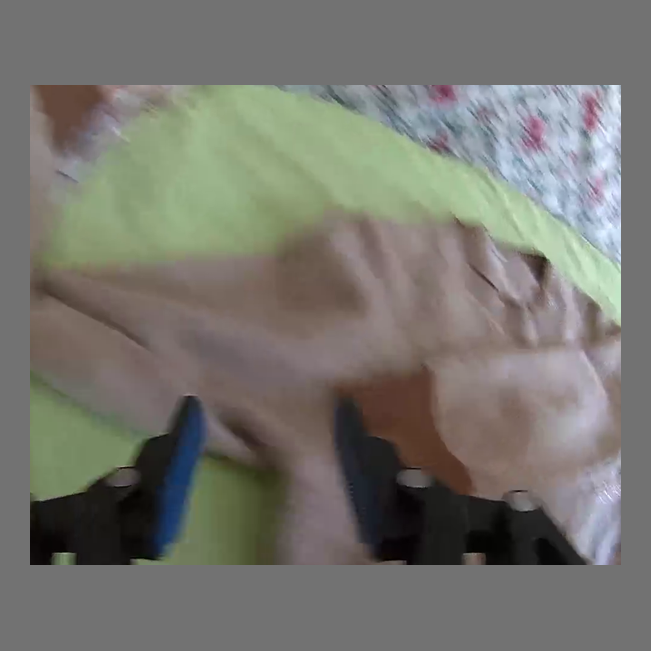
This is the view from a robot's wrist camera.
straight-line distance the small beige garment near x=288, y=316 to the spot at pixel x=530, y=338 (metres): 0.248
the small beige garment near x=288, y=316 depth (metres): 0.230
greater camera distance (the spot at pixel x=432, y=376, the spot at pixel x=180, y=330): spot at pixel x=432, y=376
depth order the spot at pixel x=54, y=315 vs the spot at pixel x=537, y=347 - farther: spot at pixel x=537, y=347
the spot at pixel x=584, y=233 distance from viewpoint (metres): 0.481
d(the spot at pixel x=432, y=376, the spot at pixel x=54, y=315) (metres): 0.234
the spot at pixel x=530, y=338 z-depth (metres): 0.331
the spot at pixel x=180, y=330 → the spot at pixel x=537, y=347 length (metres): 0.320
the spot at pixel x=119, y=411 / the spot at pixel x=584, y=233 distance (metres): 0.637
